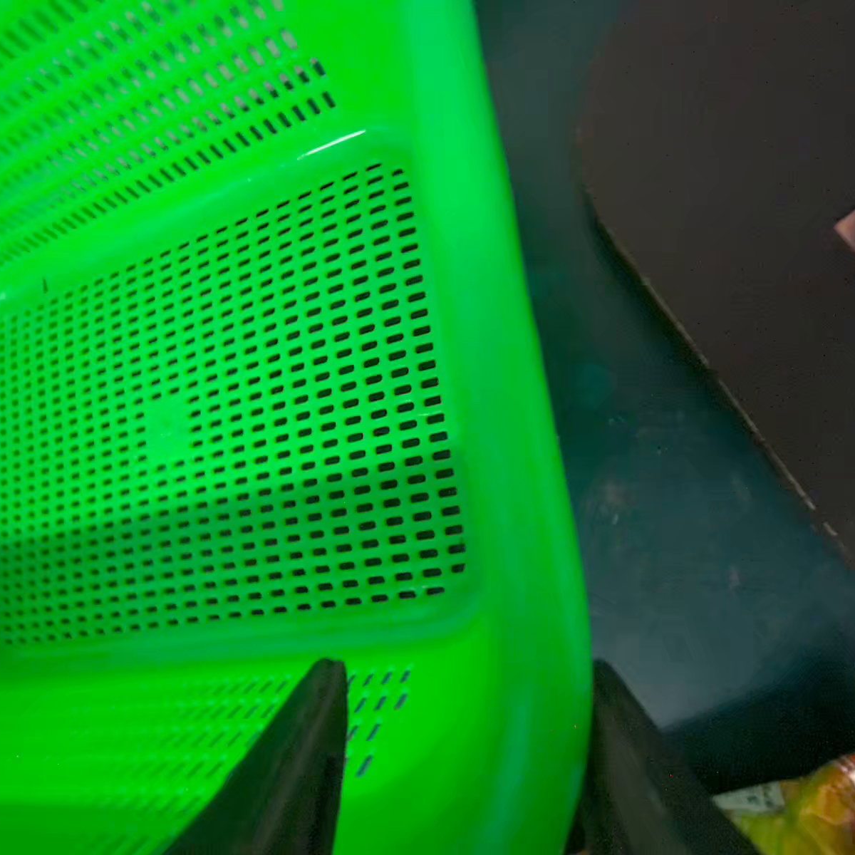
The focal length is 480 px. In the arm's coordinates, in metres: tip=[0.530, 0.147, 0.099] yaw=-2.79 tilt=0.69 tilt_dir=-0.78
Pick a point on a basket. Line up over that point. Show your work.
Basket: pixel (156, 443)
Going straight down, the gripper lands at: (528, 610)
Offset right in the picture ≈ -0.176 m
Offset up in the picture ≈ 0.060 m
Picture right, in the arm's axes = (cos(yaw), sin(yaw)) = (cos(-2.79), sin(-2.79)) = (-0.939, -0.344)
Picture up, in the arm's axes = (-sin(yaw), cos(yaw)) = (0.344, -0.939)
Move = offset right * picture right + offset up * picture up = -0.176 * (-0.939, -0.344) + 0.060 * (0.344, -0.939) = (0.186, 0.004) m
Goal = tip + move = (0.530, 0.147) + (0.186, 0.004) = (0.716, 0.151) m
Distance to move = sqrt(0.186^2 + 0.004^2) = 0.186 m
Lined up before the move (within 0.02 m)? 0.186 >= 0.02, so no
